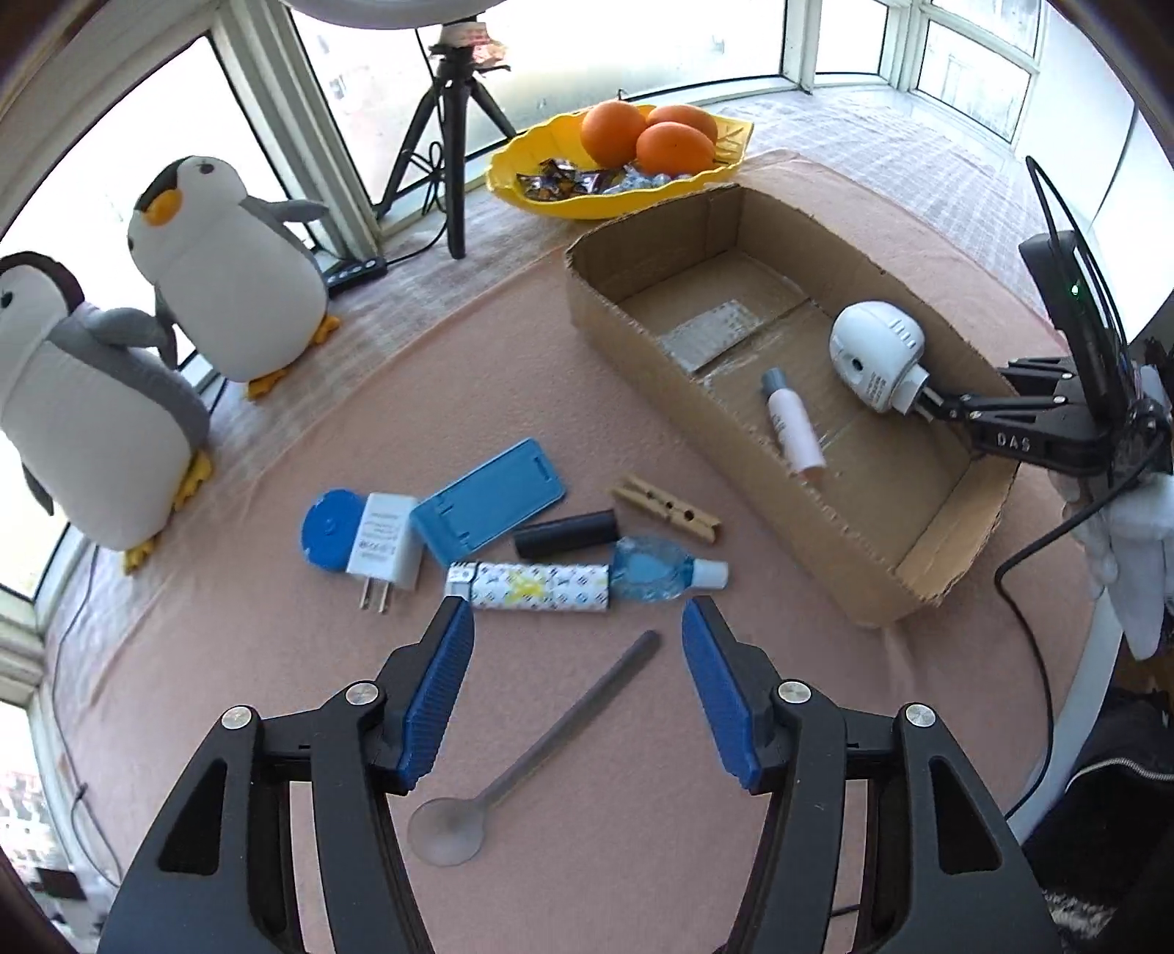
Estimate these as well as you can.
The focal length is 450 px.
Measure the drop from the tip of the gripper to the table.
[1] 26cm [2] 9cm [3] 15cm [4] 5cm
2
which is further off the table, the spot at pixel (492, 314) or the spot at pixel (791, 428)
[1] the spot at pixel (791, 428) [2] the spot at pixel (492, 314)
1
